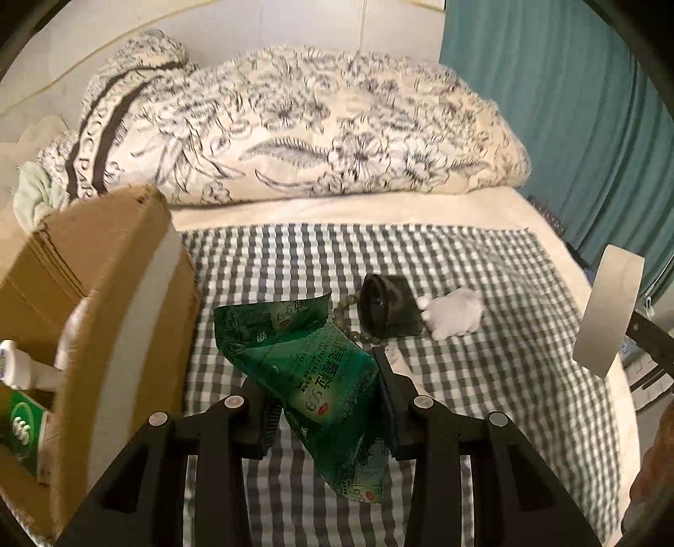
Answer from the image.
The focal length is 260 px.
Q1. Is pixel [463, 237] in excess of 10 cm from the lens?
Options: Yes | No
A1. Yes

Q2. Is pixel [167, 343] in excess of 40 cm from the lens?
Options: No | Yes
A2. No

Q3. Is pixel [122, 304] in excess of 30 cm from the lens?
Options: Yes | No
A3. No

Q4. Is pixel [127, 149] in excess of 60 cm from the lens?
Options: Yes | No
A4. No

